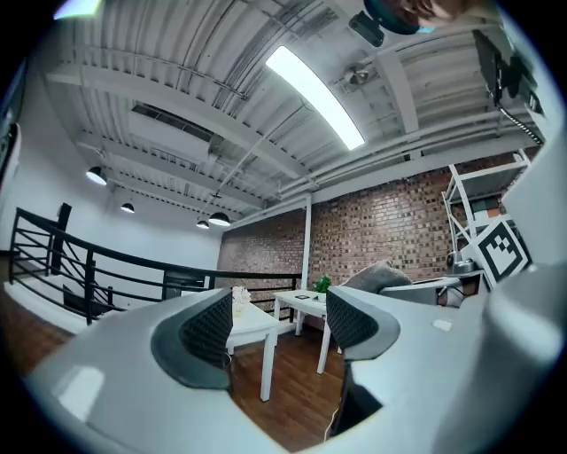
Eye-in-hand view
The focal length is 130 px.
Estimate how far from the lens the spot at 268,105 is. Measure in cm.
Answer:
144.4 cm from the camera.
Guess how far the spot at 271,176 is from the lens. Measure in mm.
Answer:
Estimated at 2982 mm.
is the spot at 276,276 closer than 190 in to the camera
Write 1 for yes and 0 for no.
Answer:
1
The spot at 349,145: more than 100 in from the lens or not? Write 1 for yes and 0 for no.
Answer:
0
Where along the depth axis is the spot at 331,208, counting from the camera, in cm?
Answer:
241.2 cm, roughly.
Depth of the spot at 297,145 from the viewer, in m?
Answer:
Looks like 2.088 m.
